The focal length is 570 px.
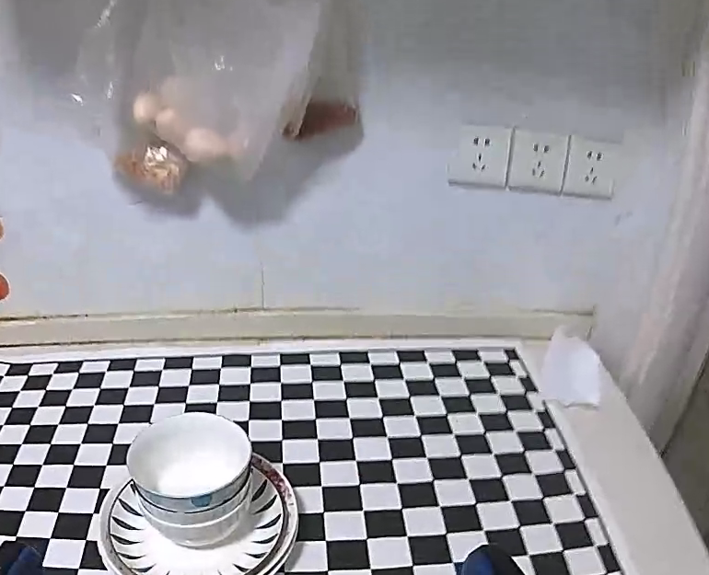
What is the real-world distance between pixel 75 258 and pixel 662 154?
89.8cm

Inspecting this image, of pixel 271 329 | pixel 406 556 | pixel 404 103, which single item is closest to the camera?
pixel 406 556

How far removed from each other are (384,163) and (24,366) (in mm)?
612

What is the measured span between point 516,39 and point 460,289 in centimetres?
38.0

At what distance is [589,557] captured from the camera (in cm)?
51.8

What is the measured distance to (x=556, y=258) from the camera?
0.838m

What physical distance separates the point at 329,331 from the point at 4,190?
0.531 m

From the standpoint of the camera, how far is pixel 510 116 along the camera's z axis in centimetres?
72.6

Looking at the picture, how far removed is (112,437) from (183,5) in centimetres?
53.5

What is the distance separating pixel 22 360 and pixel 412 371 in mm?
600

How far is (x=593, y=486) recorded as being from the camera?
1.997 ft

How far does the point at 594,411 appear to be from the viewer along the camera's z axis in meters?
0.734

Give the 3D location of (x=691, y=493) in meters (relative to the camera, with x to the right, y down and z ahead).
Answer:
(0.524, 0.273, 0.702)

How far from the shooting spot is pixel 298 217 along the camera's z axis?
77.7 centimetres

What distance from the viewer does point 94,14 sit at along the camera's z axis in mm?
603

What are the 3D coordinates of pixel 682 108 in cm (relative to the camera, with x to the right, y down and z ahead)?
(49.9, -28.6, 71.9)

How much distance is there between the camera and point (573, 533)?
1.796ft

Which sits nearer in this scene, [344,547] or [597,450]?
[344,547]

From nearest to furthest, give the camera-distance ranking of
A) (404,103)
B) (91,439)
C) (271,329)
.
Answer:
(91,439) < (404,103) < (271,329)

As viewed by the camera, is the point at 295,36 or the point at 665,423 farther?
the point at 665,423

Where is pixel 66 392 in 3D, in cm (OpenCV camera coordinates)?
(-40.2, 13.9, 71.0)

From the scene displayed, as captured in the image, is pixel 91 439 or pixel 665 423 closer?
pixel 91 439

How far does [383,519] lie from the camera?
1.827 feet
